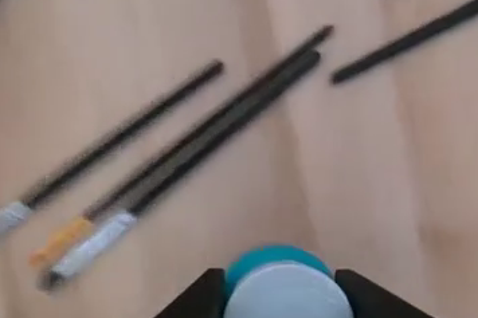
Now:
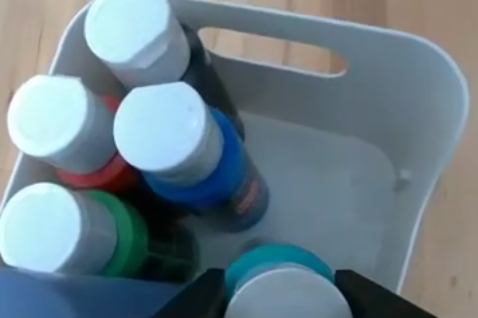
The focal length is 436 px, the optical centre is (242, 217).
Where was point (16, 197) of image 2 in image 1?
out of view
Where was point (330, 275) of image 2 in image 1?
on the gripper
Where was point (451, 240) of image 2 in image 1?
out of view
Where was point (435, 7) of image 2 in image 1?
out of view
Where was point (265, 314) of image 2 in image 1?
moved
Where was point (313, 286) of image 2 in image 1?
moved
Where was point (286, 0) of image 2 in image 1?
out of view
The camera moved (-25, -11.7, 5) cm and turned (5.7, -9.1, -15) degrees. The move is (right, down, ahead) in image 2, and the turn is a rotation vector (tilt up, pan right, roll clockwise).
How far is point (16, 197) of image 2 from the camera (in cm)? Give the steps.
Match in image 1: out of view, so can't triangulate
Depth by eye ≈ 11.4 cm
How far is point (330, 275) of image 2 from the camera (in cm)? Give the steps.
Match in image 1: it moves with the camera, so can't triangulate
Depth by eye ≈ 10.5 cm
